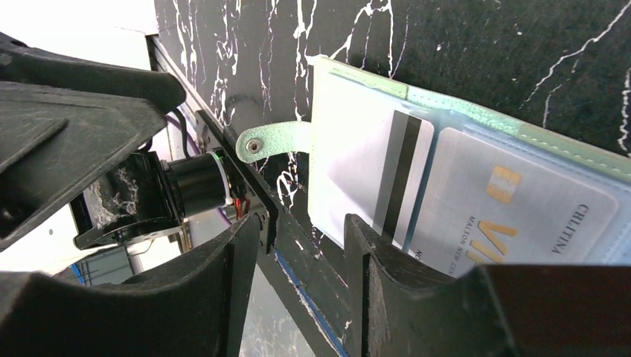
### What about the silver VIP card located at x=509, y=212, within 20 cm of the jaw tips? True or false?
true

